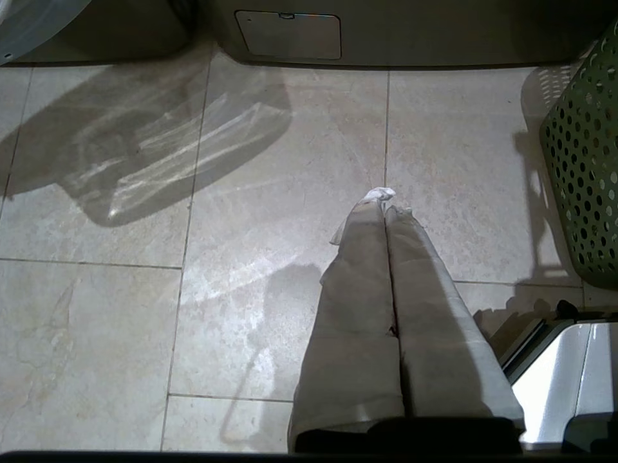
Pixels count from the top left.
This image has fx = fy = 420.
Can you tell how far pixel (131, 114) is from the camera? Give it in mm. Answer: 793
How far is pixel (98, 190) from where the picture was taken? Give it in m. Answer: 0.770
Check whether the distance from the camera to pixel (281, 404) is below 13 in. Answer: No.
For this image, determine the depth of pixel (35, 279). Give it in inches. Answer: 29.6
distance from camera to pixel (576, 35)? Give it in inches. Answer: 25.4
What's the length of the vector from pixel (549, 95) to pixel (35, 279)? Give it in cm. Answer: 95.5
